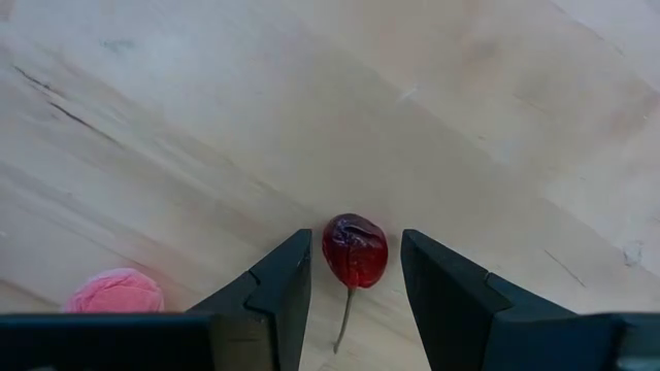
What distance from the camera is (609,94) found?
104mm

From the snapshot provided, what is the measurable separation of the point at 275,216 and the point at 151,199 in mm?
41

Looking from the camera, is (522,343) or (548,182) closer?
(522,343)

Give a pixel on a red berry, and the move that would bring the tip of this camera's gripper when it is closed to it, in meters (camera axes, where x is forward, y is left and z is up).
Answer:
[355,248], offset (-0.003, 0.003, 0.000)

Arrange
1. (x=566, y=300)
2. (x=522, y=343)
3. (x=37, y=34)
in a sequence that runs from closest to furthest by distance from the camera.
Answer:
(x=522, y=343), (x=37, y=34), (x=566, y=300)

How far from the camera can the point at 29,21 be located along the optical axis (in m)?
0.094

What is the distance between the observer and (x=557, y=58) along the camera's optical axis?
0.330 ft

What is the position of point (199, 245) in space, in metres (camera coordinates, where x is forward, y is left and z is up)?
(0.113, 0.045, -0.020)

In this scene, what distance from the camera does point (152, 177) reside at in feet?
0.349

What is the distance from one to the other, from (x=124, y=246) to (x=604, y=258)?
16.8cm

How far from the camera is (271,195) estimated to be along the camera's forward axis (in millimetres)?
109

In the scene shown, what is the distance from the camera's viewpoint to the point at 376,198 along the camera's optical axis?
110mm

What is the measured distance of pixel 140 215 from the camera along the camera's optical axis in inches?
4.30

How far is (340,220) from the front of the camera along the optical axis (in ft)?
0.352

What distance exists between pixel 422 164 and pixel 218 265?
7.7 centimetres

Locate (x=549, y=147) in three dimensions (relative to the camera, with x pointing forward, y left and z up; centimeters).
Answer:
(10.8, -7.0, 1.3)

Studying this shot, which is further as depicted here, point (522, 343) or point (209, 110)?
point (209, 110)

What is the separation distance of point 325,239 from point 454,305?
48 mm
